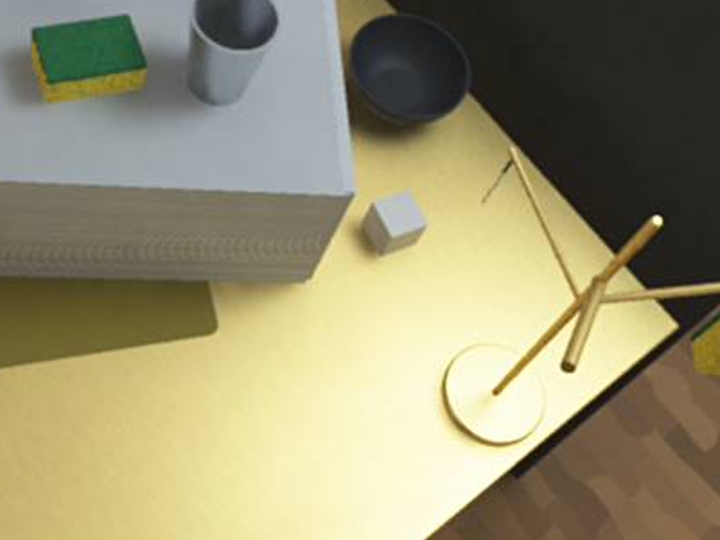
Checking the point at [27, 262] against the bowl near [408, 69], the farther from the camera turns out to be the bowl near [408, 69].
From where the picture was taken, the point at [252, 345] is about 4.3 feet away.
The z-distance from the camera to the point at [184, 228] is 4.0 feet.
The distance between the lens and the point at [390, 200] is 4.5 feet.
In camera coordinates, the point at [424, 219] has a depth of 4.5 feet.
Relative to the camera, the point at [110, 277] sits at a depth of 4.2 feet.
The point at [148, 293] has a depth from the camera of 4.2 feet.
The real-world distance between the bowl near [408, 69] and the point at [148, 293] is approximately 1.4 feet.
